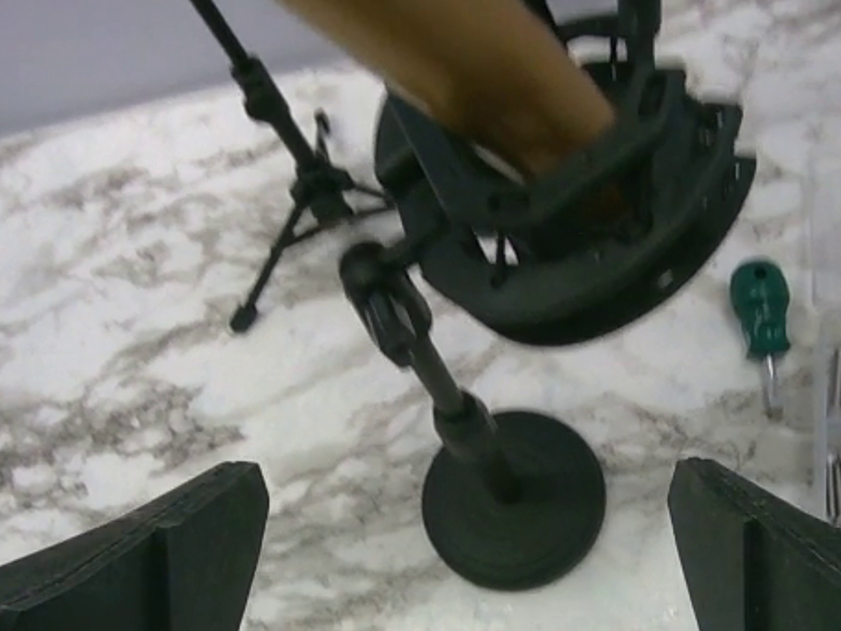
In the photo, is the green-handled screwdriver near x=758, y=292 further right or further left than the stand near x=319, y=181?
[A] left
[B] right
B
Up or down in the image: which way must the green-handled screwdriver near x=758, y=292 move to reach the stand near x=319, y=181?
[A] up
[B] down
A
